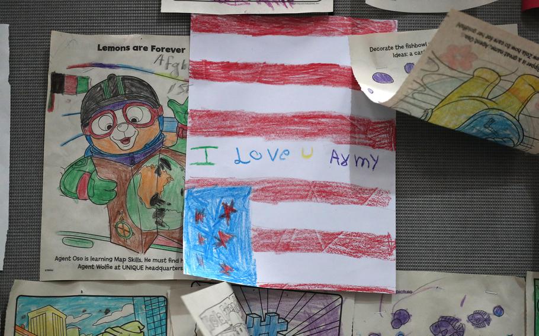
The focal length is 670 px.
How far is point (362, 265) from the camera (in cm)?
69.2
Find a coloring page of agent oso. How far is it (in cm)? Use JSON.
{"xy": [115, 158], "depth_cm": 69.4}
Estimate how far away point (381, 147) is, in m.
0.699
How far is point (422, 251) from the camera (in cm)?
70.3
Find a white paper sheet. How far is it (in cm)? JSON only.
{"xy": [288, 157], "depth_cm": 69.2}
